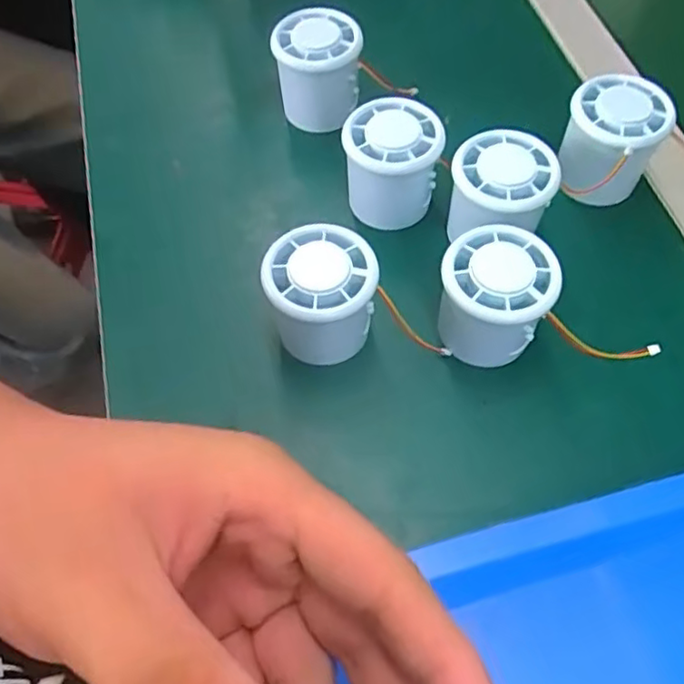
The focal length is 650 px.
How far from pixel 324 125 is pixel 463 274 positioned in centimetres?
19.5

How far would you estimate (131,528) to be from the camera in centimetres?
15.3

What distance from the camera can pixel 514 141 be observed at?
1.199ft

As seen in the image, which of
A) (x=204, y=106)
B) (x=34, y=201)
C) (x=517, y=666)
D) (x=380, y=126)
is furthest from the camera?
(x=34, y=201)

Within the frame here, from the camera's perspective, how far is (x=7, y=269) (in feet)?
2.592

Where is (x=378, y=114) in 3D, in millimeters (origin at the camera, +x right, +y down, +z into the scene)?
(21, -132, 378)

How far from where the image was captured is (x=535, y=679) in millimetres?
290

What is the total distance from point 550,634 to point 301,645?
0.513 feet

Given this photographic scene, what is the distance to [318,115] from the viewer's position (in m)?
0.450

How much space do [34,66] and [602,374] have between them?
0.781 meters

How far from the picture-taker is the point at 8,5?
82.8 centimetres

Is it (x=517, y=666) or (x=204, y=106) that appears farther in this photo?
(x=204, y=106)

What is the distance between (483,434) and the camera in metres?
0.342

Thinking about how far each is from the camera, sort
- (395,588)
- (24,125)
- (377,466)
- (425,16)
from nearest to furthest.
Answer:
(395,588) < (377,466) < (425,16) < (24,125)

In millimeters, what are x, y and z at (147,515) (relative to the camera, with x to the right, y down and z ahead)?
(-47, 42, 157)

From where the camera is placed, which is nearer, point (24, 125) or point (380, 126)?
point (380, 126)

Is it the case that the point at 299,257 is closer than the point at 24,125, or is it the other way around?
the point at 299,257

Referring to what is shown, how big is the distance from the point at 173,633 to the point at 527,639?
0.695ft

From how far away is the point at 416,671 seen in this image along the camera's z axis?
0.157 meters

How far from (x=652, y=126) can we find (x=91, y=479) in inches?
13.90

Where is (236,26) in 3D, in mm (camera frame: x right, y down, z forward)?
(-84, -251, 519)

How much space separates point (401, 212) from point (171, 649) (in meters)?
0.319

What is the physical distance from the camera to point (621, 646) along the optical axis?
29.5 cm
